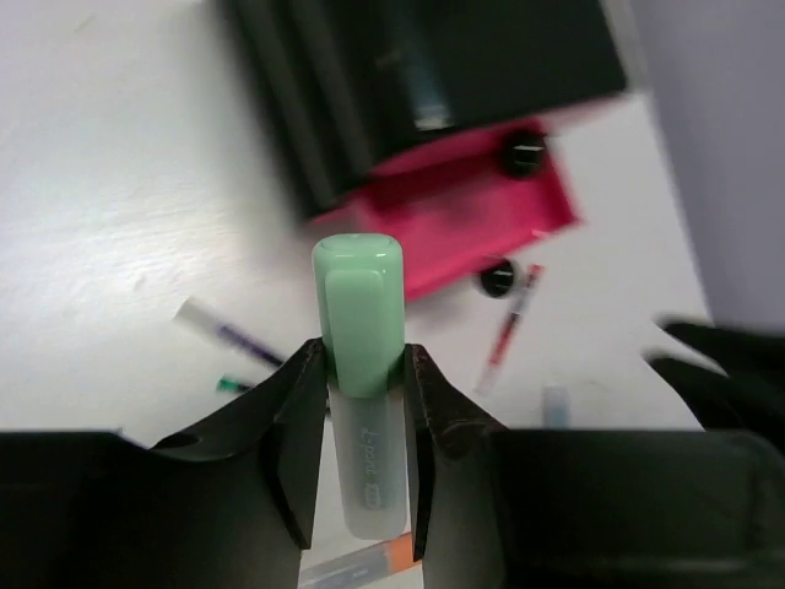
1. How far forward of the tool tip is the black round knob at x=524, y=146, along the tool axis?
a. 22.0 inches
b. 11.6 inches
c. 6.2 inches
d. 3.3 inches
c.
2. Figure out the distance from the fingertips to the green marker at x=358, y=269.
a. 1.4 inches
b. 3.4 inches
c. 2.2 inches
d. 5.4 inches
a.
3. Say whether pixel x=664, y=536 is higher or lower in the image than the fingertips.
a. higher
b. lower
b.
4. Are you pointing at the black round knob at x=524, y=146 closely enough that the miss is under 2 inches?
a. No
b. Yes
a.
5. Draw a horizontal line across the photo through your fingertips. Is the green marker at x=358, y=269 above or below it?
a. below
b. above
b.
